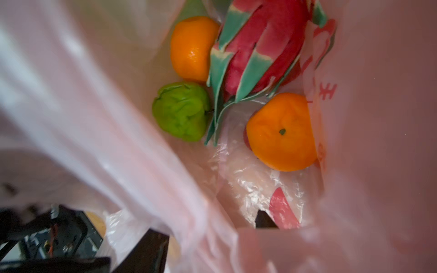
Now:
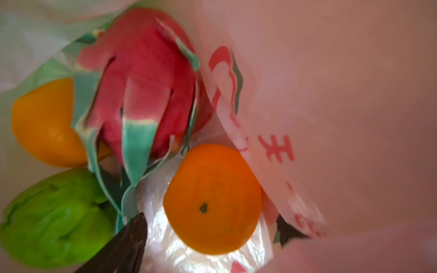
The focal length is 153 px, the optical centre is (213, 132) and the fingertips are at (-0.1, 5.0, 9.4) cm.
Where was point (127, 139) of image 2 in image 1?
[250, 66]
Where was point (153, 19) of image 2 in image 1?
out of view
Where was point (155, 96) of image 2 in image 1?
[279, 41]
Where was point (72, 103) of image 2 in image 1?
[218, 33]
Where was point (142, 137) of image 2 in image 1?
[259, 68]
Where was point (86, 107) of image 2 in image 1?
[231, 36]
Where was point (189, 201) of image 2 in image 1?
[274, 123]
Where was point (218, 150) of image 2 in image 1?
[298, 98]
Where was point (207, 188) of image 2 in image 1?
[289, 119]
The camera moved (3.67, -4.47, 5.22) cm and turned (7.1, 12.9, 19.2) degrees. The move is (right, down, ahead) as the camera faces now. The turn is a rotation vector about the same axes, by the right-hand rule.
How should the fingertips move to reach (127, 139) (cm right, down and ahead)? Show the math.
Match in image 1: (250, 66)
Lens distortion: small
Corrected for the turn = (250, 66) rotated by (-7.1, -12.9, -19.2) degrees = (195, 86)
Shift in x = 195 - 127 = 68 px
Pixels from centre = 195 - 213 = -18 px
Depth = (focal length · move right - pixels from centre · move ahead) / shift = (153 · 3.67 - (-18) · 5.22) / 68 = (561.51 - (-93.96)) / 68 = 655.47 / 68 = 9.6 cm
Right of the camera = (x - centre x) · depth / focal length = (127 - 213) · 9.6 / 153 = -5.4 cm
Down from the camera = (y - centre y) · depth / focal length = (139 - 132) · 9.6 / 153 = 0.4 cm
From the fingertips = (right, down, depth) - fingertips = (-5.4, 0.4, 9.6) - (-0.1, 5.0, 9.4) = (-5.3, -4.6, 0.2) cm
Would closing now pinch that exact spot? no
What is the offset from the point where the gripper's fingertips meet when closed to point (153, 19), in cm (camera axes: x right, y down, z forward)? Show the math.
Match in image 1: out of view, so can't triangulate
Depth ≈ 10.2 cm
Right of the camera ≈ -4.0 cm
Down from the camera ≈ -7.0 cm
From the fingertips = (right, down, depth) - fingertips = (-4.0, -7.0, 10.2) - (-0.1, 5.0, 9.4) = (-3.9, -12.0, 0.8) cm
Would closing now pinch that exact spot? no
